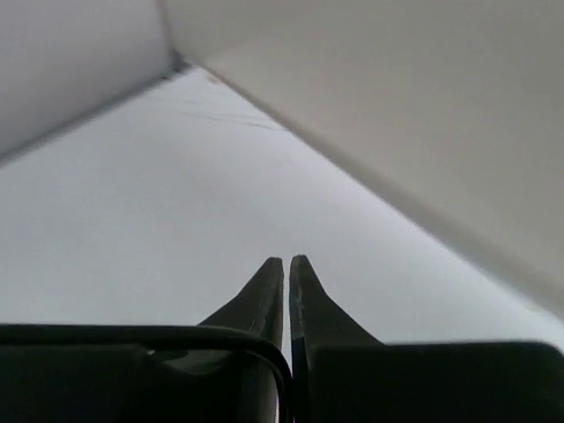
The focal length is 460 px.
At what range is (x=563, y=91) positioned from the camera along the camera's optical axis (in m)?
0.377

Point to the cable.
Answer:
[221,336]

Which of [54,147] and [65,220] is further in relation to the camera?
[54,147]

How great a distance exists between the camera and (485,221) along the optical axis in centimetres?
54.6

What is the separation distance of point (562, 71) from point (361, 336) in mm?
387

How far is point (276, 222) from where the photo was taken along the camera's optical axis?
605 millimetres

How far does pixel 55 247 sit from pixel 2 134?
266 mm

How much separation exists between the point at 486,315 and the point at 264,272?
44.4 centimetres

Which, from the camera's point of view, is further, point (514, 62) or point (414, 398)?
point (514, 62)

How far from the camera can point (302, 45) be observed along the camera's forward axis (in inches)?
24.81

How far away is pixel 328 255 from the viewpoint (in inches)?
22.19

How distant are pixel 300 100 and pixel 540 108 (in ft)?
1.247

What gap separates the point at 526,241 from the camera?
1.681ft

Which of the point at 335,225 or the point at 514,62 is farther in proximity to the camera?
the point at 335,225

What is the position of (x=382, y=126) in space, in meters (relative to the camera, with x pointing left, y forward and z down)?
(-0.134, 0.598, -0.113)

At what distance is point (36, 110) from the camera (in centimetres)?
77.0

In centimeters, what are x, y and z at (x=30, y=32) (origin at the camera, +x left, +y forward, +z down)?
(38.2, 69.8, -27.2)

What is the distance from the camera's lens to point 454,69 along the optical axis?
453mm
